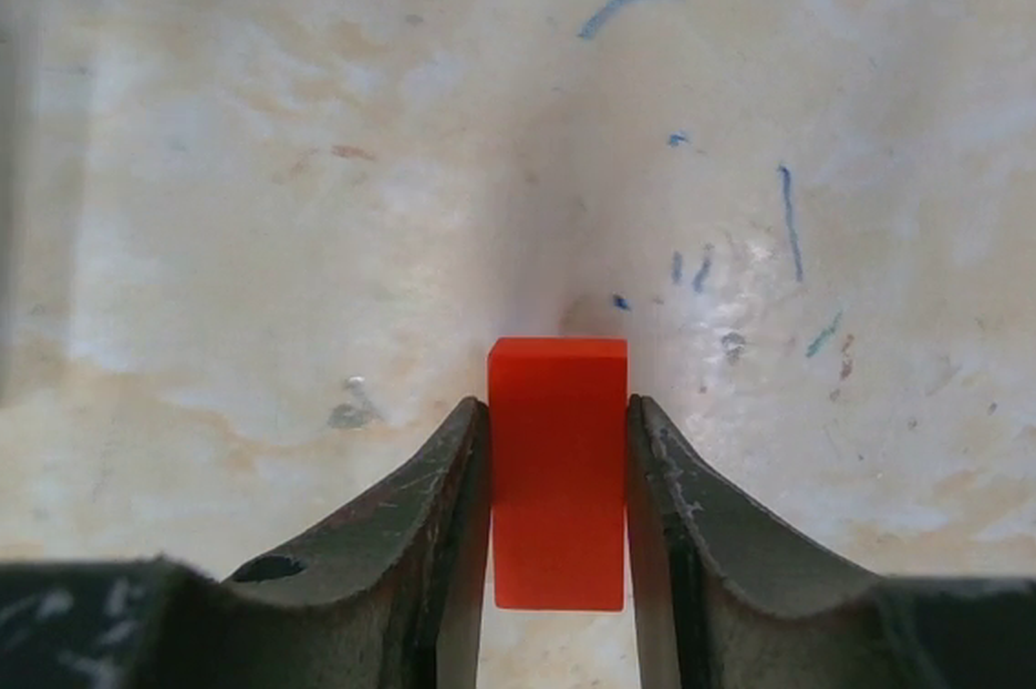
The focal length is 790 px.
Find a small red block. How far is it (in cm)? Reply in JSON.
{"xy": [553, 376], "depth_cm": 13.9}
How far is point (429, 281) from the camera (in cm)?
16.4
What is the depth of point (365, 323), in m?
0.166
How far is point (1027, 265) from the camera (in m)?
0.167
